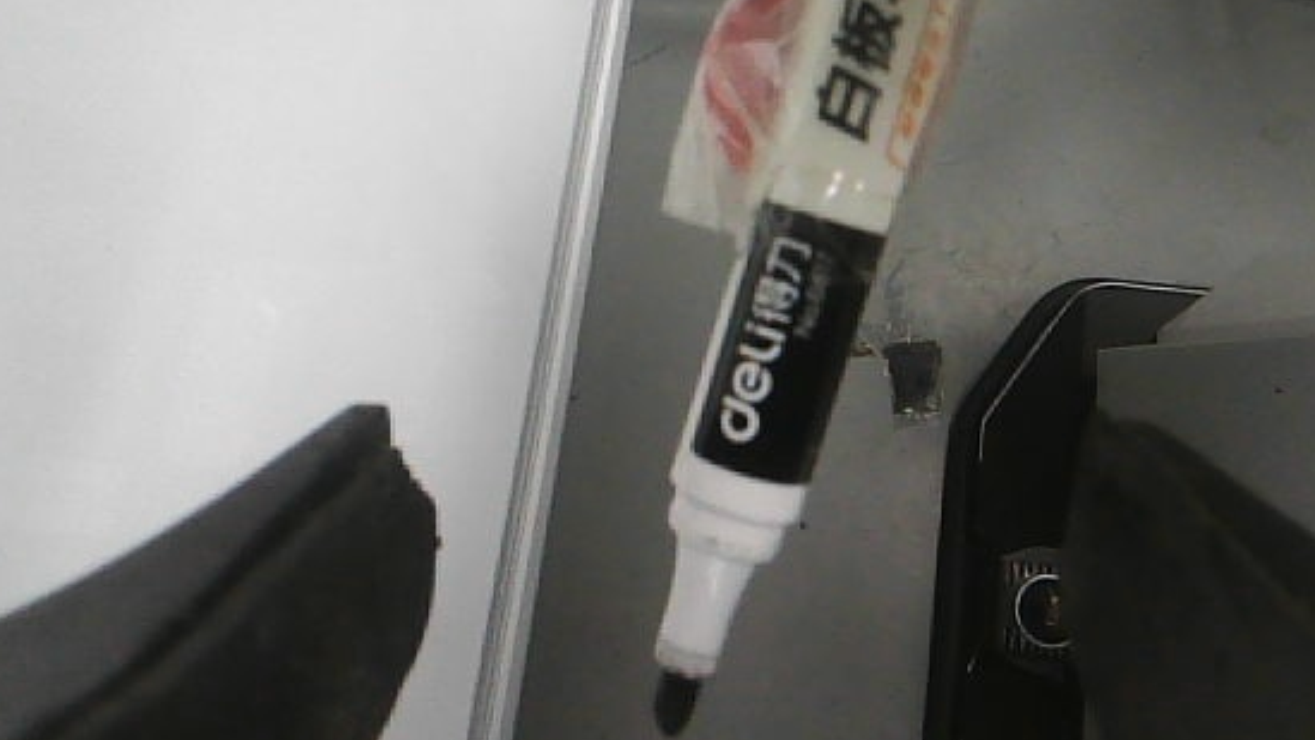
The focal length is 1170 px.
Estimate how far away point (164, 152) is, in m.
0.298
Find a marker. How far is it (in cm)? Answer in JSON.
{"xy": [875, 46], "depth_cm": 12.1}
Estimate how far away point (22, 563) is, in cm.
26.5
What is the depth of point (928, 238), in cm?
113.5
